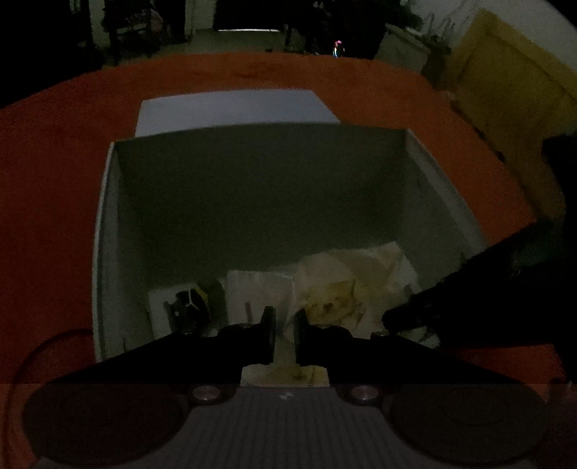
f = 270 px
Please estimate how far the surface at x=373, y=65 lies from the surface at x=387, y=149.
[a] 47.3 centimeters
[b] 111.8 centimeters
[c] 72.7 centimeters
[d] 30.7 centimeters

c

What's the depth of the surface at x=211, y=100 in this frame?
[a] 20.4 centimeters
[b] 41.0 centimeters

b

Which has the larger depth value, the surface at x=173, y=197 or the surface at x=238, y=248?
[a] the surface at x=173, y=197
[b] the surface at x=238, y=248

b

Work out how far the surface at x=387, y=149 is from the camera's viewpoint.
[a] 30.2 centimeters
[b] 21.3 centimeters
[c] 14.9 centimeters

a

